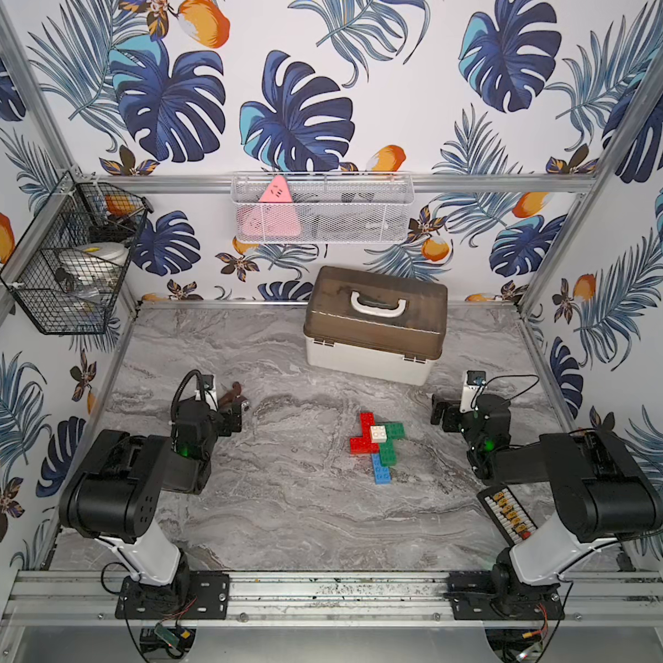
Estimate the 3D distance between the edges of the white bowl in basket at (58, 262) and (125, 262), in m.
0.123
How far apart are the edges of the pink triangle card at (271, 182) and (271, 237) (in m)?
0.118
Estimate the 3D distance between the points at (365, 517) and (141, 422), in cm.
57.0
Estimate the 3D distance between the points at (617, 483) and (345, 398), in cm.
61.1
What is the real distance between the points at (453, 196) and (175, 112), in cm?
65.3
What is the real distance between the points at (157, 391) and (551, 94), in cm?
108.6
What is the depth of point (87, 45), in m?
0.754
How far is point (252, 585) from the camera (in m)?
0.781
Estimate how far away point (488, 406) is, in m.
0.761
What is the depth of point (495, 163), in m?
0.933
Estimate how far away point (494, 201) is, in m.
1.003
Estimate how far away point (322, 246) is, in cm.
112.6
